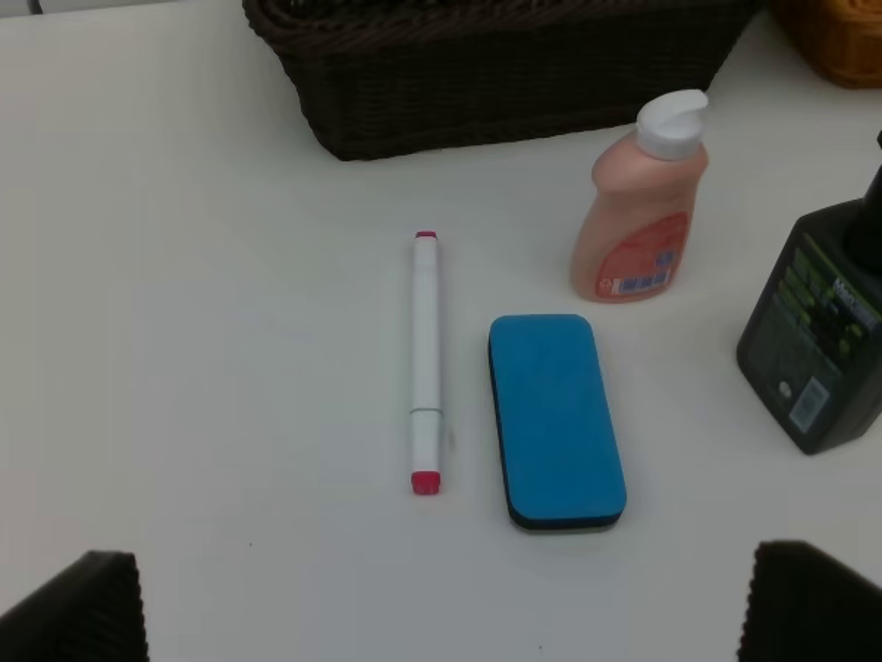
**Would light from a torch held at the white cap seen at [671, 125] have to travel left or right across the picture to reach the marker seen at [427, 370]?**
left

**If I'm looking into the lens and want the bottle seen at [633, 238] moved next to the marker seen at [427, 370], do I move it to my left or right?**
right

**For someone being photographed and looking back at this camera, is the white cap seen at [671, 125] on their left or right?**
left

